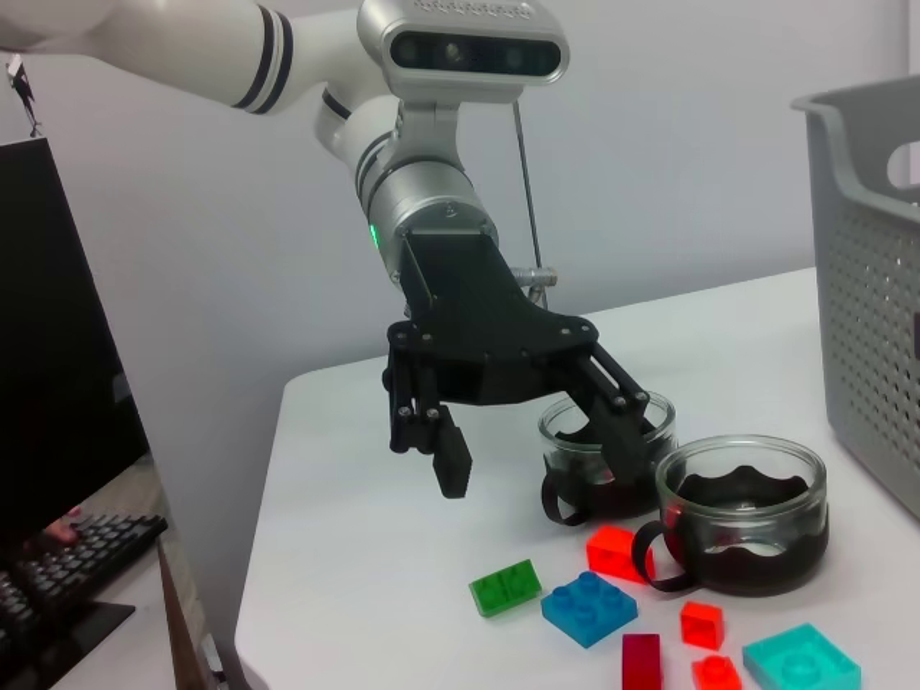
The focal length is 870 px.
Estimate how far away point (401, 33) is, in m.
0.409
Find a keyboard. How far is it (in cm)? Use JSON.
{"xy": [81, 554], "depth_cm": 95.0}
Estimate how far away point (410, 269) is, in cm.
44.1
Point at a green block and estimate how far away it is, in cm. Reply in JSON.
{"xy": [505, 587], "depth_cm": 42.5}
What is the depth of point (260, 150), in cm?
77.2
